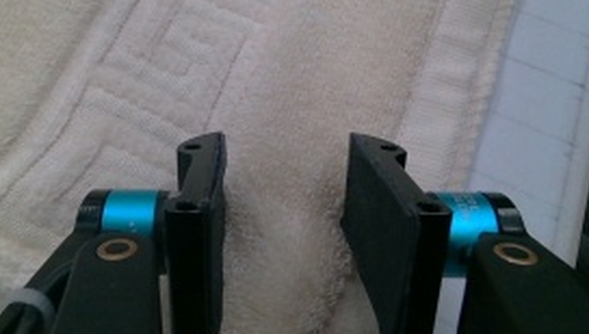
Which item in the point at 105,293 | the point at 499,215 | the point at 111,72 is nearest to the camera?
the point at 105,293

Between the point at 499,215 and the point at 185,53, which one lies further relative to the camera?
the point at 185,53

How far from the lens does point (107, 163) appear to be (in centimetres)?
11.4

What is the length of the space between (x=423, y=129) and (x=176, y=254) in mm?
81

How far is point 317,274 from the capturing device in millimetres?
110

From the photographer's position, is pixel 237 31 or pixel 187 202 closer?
pixel 187 202

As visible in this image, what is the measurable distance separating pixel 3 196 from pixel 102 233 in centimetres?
5.5

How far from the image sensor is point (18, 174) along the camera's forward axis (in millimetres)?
109

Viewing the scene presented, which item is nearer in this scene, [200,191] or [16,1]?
[200,191]

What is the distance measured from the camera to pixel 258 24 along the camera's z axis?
13.8cm

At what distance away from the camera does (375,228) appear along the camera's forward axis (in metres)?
0.084

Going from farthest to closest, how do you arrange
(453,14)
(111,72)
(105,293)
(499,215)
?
(453,14), (111,72), (499,215), (105,293)

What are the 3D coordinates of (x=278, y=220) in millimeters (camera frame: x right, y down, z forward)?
(-4, 13, 113)

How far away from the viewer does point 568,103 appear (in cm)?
13.9

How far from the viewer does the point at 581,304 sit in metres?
0.065

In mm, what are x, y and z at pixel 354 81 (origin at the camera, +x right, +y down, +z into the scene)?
(16, -24, 134)

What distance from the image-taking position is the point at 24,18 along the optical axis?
0.129m

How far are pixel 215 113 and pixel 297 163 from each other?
0.026 metres

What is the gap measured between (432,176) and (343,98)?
0.031 meters

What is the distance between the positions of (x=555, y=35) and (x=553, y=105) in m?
0.026

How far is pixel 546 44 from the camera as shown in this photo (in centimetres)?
14.8

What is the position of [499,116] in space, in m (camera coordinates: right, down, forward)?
(0.055, -0.014, 0.135)
